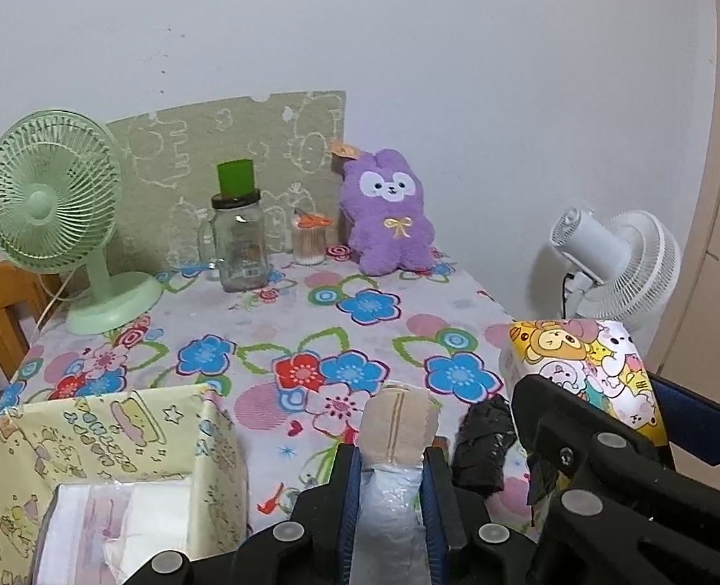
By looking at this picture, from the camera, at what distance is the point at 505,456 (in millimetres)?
274

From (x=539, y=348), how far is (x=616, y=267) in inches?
28.51

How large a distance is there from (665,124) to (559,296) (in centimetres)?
59.9

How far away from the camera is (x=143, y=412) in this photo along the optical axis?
9.35 inches

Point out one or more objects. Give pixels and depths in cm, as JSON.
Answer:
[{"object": "yellow paper-lined box", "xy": [90, 475], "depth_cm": 24.6}, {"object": "black crumpled bag", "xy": [481, 451], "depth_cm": 27.4}, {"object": "flower-print tablecloth", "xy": [316, 314], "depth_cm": 51.7}]

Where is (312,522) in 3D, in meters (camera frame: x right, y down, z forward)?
(-0.011, 0.049, 0.075)

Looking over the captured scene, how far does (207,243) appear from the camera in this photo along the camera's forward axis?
0.680 m

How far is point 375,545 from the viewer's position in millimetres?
90

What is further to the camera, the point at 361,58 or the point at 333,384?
the point at 361,58

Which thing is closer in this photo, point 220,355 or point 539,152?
point 220,355

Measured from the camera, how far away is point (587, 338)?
125 mm

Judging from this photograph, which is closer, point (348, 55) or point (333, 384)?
point (333, 384)

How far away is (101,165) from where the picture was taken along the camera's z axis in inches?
15.32

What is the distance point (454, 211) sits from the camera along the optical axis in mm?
776

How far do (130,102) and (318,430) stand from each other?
59.8cm

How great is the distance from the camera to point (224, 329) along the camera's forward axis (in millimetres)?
488

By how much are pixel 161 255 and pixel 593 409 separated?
722 mm

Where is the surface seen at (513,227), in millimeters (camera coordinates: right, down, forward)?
(334, -152, 826)
